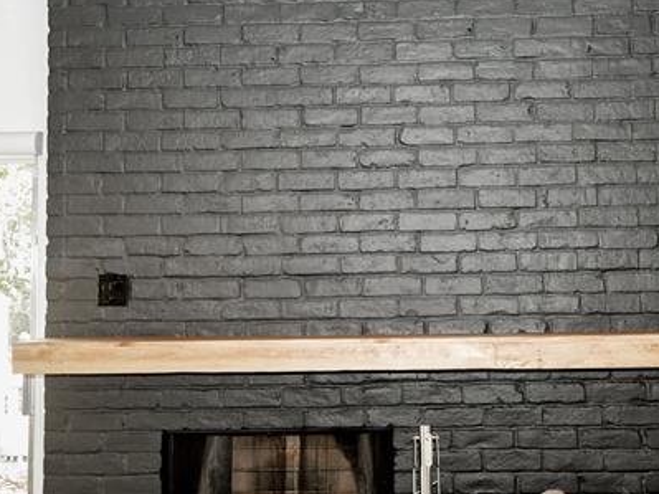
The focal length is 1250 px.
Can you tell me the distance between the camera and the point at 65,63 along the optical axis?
4.46 m

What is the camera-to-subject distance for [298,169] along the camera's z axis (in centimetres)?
440

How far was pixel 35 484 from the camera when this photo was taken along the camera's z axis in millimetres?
4549

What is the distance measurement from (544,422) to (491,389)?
0.68 feet

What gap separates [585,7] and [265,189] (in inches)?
50.7

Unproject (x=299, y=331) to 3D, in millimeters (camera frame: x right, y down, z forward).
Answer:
(-106, 292, 4375)

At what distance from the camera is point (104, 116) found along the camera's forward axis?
14.6 feet

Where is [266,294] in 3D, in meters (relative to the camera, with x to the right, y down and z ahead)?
(-0.22, 0.17, 4.40)

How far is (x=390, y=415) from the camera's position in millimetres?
4335

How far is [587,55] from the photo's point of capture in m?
4.35

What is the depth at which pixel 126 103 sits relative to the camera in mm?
4443

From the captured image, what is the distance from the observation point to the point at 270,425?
4.35 metres

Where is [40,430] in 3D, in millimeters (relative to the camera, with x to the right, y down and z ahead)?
(-1064, 673, 4587)

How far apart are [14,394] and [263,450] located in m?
0.98

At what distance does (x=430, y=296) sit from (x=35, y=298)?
1.45 metres

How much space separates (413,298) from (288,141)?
70cm

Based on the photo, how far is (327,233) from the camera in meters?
4.39

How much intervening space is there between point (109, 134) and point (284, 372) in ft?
3.55
